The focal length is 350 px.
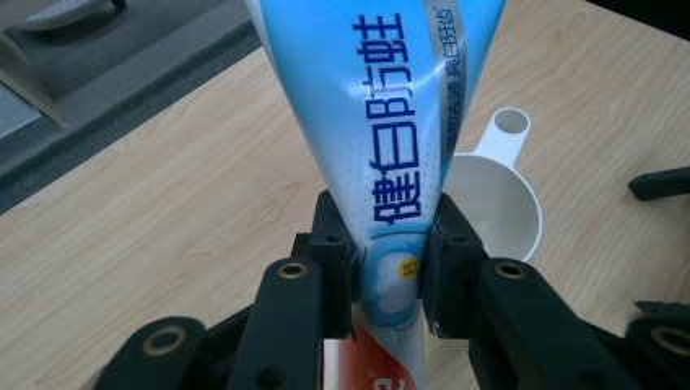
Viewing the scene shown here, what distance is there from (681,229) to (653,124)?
103 mm

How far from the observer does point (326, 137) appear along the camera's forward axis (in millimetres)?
80

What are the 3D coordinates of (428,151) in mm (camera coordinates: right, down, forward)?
(19, -10, 80)

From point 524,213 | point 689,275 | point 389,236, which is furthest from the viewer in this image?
point 689,275

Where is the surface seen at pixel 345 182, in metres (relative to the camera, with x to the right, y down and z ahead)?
(0.001, -0.003, 0.082)

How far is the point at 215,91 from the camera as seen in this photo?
39.9cm

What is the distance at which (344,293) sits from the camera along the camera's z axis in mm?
80

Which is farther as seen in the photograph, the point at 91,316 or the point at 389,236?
the point at 91,316

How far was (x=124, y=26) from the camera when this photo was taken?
1.510 m

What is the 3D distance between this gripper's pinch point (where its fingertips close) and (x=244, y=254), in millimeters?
212

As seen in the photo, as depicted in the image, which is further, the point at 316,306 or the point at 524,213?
the point at 524,213

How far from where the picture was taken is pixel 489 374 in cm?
6.8

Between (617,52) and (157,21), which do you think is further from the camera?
(157,21)

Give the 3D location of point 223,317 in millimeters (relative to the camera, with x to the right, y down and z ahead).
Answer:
(-93, 96, 273)

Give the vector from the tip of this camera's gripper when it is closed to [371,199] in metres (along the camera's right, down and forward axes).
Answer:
(-0.004, -0.006, -0.031)

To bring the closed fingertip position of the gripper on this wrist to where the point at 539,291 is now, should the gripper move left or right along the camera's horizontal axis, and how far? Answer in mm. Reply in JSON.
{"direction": "right", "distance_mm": 26}

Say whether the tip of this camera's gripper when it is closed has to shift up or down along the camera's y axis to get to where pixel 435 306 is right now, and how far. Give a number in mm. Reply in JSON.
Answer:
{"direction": "down", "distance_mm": 19}

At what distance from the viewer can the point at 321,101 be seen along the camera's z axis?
0.255ft

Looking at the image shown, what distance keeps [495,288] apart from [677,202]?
0.313m

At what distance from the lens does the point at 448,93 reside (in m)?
0.079

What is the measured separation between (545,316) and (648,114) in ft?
1.200

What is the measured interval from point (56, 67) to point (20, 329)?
1585 mm

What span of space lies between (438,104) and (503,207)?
0.549ft

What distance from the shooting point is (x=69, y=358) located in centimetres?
27.2

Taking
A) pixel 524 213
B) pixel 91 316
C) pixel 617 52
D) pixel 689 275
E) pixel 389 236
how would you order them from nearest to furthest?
pixel 389 236 < pixel 524 213 < pixel 689 275 < pixel 91 316 < pixel 617 52

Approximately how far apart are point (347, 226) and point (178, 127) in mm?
353

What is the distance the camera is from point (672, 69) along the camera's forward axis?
338mm
